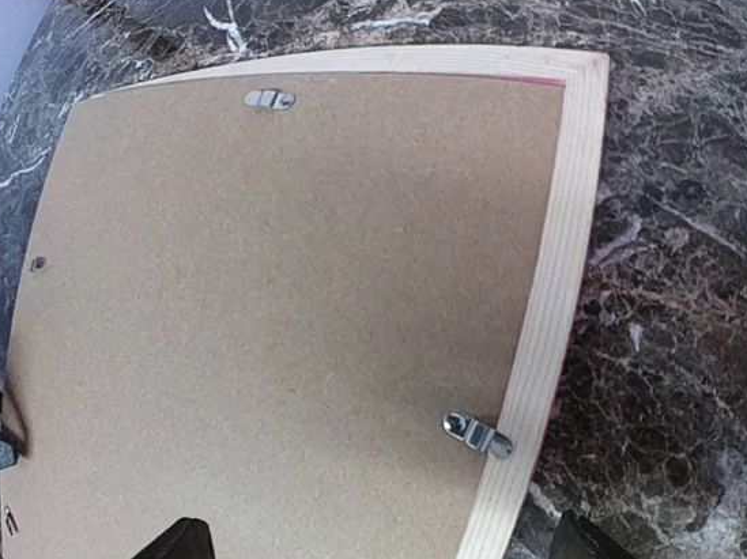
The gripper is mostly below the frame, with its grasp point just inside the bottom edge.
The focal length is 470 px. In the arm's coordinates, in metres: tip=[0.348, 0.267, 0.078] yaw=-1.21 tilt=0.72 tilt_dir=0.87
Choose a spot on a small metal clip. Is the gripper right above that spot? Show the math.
Small metal clip: pixel (480, 438)
Where the gripper would land: (448, 496)
Offset right in the picture ~ 0.011 m
Offset up in the picture ~ 0.020 m
Picture right, in the arm's axes = (cos(yaw), sin(yaw)) = (cos(-1.21), sin(-1.21)) = (0.353, -0.936)
Picture up, in the arm's axes = (-sin(yaw), cos(yaw)) = (0.936, 0.353)
Move = offset right * picture right + offset up * picture up = 0.011 * (0.353, -0.936) + 0.020 * (0.936, 0.353) = (0.023, -0.003) m
Target = tip + move = (0.348, 0.267) + (0.023, -0.003) = (0.371, 0.264) m
Distance to move = sqrt(0.023**2 + (-0.003)**2) = 0.023 m
Lined up (within 0.02 m)? 0.023 >= 0.02, so no
